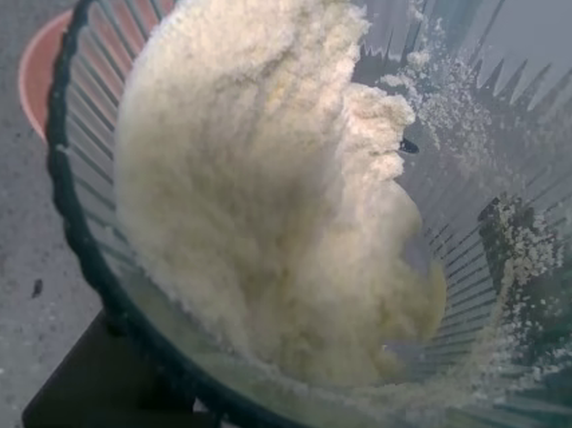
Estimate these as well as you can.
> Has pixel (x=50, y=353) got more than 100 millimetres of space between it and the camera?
yes
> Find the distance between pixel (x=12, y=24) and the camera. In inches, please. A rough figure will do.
14 inches
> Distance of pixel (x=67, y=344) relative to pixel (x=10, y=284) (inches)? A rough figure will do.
2 inches
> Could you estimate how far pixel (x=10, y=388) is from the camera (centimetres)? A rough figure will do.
23 centimetres
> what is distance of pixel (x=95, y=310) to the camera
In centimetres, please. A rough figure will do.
26 centimetres
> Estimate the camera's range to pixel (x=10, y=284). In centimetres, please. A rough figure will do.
25 centimetres
